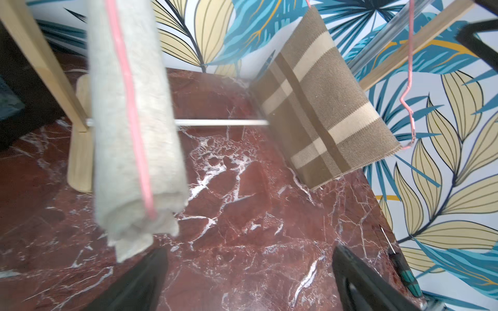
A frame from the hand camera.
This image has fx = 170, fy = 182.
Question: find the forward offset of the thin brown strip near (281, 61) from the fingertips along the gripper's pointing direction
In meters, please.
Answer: The axial distance from the jaws to the thin brown strip near (281, 61) is 0.406 m.

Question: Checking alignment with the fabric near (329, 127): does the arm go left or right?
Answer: For alignment with the fabric near (329, 127), the direction of travel is right.

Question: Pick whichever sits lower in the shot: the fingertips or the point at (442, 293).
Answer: In the shot, the point at (442, 293) appears lower than the fingertips.

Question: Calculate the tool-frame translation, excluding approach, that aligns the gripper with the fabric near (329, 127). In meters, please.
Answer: To center the fabric near (329, 127) on the tool axis, the gripper moves 0.169 m right and 0.028 m down.

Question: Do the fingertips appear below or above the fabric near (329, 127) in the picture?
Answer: The fingertips appear below the fabric near (329, 127) in the picture.

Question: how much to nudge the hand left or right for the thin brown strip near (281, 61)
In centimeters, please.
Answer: The lateral move that lines the hand up with the thin brown strip near (281, 61) is 7.9 cm right.

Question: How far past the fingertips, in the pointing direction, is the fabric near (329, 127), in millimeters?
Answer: The gripper's remaining advance to be level with the fabric near (329, 127) is 283 mm.

